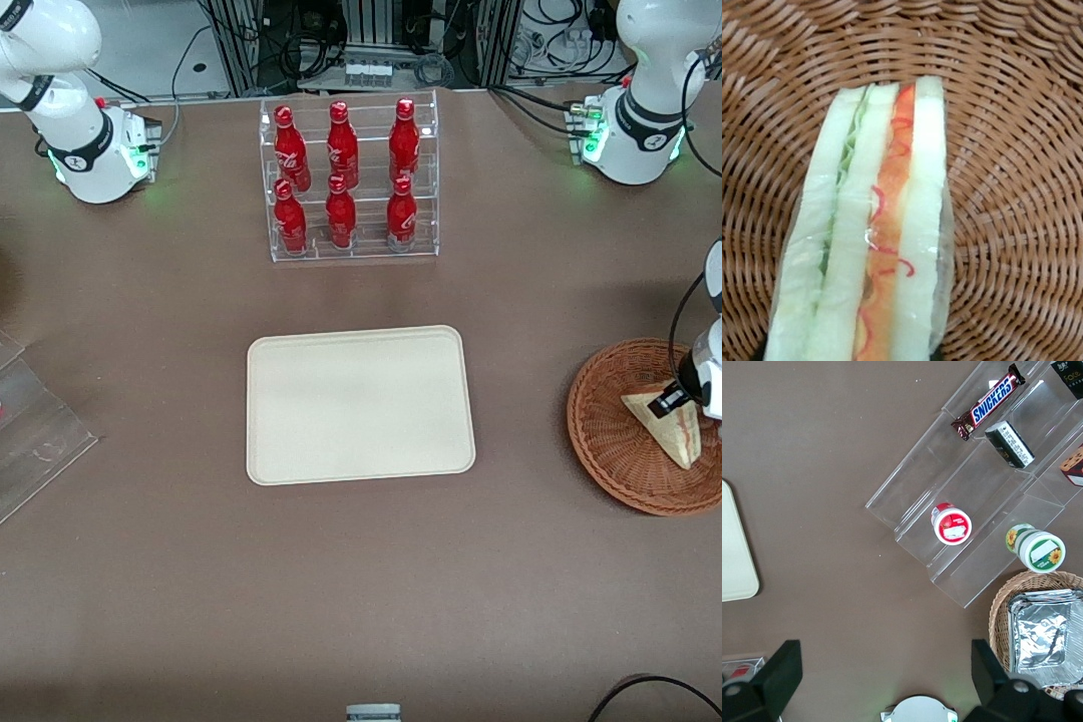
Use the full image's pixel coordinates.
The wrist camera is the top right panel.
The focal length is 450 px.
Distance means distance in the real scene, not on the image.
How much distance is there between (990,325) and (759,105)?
155mm

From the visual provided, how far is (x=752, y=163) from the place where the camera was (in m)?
0.211

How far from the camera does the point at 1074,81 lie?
0.683ft

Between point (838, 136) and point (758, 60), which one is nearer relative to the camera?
point (838, 136)

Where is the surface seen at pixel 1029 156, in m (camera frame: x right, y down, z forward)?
(0.059, -0.011, 0.211)

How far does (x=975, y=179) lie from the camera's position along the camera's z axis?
0.214 m

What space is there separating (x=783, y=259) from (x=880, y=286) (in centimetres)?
3.5

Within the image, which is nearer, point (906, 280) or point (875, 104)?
point (906, 280)

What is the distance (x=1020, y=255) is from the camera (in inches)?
8.58

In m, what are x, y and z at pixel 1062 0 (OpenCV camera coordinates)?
(0.062, -0.069, 0.180)

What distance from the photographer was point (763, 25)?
190mm

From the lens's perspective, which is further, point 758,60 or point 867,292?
point 758,60

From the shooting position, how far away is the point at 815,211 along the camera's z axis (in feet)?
0.506

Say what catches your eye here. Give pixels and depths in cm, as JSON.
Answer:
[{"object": "sandwich", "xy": [873, 277], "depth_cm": 14.0}]

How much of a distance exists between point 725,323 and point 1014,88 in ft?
0.599

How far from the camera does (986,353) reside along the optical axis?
8.82 inches

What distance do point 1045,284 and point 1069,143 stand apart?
6.9cm

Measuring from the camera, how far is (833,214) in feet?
0.501
